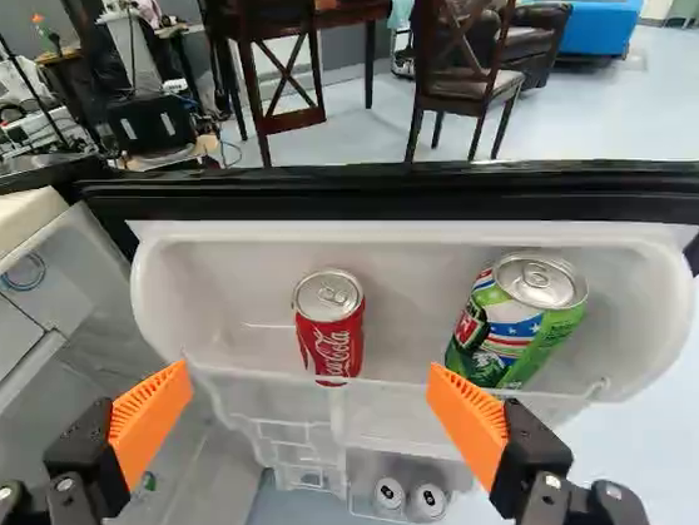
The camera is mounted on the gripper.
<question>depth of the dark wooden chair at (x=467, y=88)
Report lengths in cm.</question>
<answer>139.0 cm</answer>
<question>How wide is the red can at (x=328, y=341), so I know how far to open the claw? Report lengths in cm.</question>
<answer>5.1 cm</answer>
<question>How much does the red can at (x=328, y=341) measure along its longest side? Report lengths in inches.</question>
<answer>3.6 in</answer>
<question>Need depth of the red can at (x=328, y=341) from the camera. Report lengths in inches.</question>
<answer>8.8 in</answer>
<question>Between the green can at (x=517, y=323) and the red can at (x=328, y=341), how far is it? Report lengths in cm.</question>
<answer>12.4 cm</answer>
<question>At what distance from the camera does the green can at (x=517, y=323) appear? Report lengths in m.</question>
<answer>0.187 m</answer>
